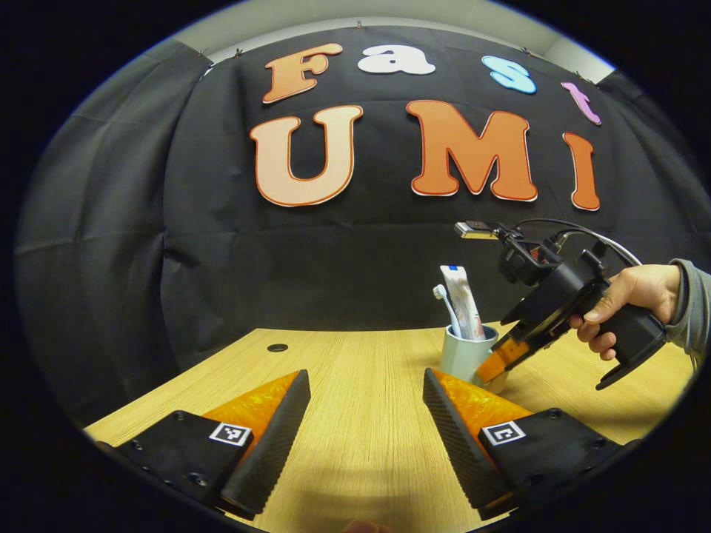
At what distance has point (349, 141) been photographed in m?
0.557

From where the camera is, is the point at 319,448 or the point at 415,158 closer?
the point at 319,448

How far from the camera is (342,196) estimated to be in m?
0.601

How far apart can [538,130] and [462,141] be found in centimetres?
31.2

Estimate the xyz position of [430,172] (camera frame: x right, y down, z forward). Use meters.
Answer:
(0.195, -0.281, 0.557)

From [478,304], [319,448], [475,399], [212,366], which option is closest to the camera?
[475,399]

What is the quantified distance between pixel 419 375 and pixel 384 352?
0.142 meters

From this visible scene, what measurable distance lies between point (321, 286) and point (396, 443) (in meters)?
0.514

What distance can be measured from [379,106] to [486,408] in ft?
2.393

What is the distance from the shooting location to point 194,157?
52.6 cm

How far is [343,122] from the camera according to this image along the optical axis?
54.2 cm

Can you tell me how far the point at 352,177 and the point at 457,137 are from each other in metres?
0.320

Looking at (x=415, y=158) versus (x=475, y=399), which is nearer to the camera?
(x=475, y=399)

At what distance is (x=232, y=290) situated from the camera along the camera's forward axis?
699 mm

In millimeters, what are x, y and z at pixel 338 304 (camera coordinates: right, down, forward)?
(-53, 131, 705)

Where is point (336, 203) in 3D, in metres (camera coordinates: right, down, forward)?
(-0.051, -0.191, 0.607)

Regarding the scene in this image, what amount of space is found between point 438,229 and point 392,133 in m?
0.326

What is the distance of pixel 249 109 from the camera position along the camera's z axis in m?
0.554

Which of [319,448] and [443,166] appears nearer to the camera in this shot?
[319,448]

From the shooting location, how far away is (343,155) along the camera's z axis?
0.571 meters

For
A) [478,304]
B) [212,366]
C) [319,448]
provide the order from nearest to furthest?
[319,448] → [212,366] → [478,304]

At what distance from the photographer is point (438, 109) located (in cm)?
49.5

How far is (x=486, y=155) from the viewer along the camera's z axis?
0.520 metres
